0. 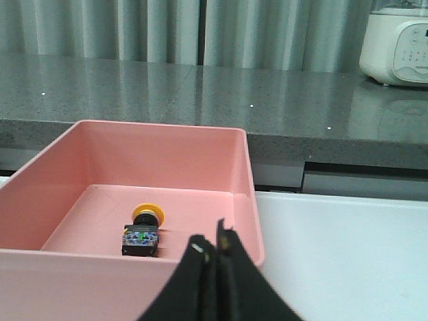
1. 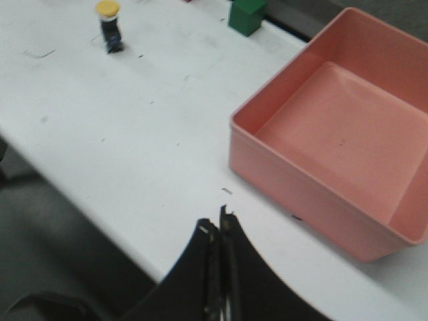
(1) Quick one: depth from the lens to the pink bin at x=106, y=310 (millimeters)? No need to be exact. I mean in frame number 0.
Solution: 297 millimeters
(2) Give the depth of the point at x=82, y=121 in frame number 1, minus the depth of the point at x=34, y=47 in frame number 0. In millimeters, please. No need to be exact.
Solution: -692 millimeters
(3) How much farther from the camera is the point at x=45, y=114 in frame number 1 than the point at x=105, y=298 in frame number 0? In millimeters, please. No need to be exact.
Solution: 194 millimeters
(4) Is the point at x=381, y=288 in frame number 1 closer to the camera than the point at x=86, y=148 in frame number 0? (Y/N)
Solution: Y
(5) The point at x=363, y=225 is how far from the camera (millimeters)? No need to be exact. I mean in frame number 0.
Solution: 535 millimeters
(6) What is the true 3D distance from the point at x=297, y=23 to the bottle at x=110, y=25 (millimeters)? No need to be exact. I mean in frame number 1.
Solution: 336 millimeters
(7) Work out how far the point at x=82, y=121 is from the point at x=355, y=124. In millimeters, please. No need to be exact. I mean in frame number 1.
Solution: 416 millimeters
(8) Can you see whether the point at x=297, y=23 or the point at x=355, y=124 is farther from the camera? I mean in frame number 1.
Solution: the point at x=297, y=23
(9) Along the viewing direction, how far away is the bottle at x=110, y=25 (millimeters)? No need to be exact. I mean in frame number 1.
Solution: 531 millimeters
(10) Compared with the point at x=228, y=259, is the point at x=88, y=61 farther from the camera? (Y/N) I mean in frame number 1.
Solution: Y
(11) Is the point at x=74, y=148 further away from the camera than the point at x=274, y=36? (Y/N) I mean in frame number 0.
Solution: N
